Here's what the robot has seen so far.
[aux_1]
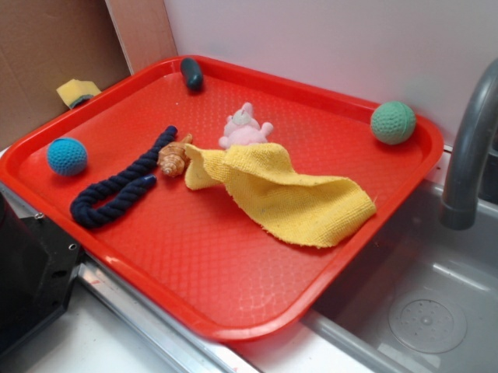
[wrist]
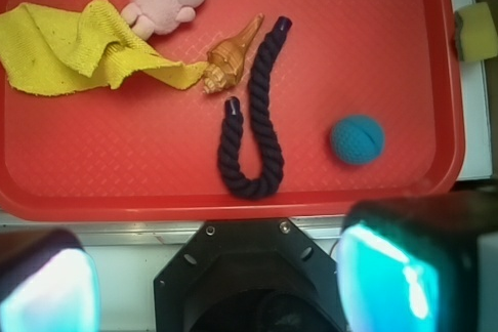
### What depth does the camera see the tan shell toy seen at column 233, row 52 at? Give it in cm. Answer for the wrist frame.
28.1 cm

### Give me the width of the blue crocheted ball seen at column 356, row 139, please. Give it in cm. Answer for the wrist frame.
4.2 cm

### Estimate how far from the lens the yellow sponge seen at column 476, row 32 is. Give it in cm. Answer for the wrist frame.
27.4 cm

